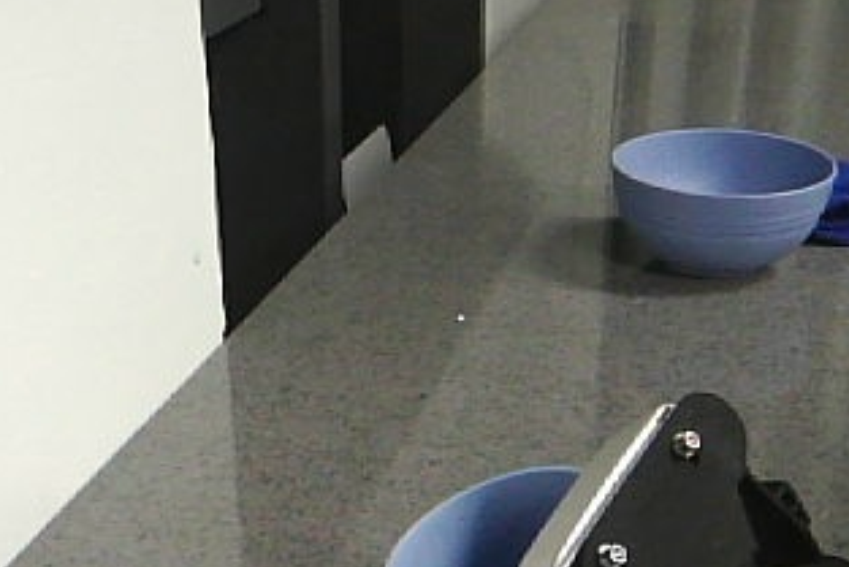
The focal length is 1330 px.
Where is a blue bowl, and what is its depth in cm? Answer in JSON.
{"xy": [722, 202], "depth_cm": 82.8}
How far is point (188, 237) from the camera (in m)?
0.752
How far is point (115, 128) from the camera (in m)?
0.651
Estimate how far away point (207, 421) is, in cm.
73.3
